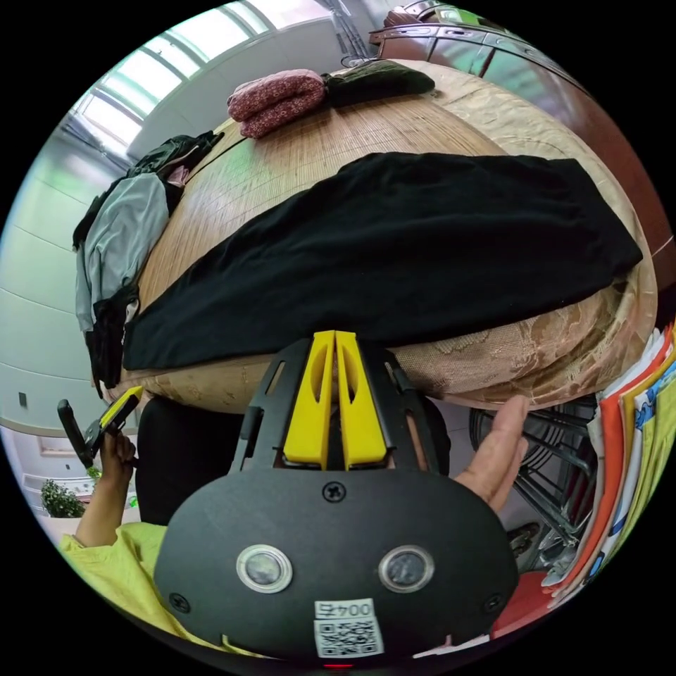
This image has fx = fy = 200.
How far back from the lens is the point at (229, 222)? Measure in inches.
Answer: 12.7 inches.
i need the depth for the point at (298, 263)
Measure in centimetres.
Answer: 22.3 centimetres.
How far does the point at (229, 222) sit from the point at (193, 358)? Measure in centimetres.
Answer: 27.9 centimetres.
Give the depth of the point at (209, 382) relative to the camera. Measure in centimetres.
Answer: 26.7 centimetres.
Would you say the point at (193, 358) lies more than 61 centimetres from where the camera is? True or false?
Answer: False.
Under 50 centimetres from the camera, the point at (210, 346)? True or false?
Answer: True.
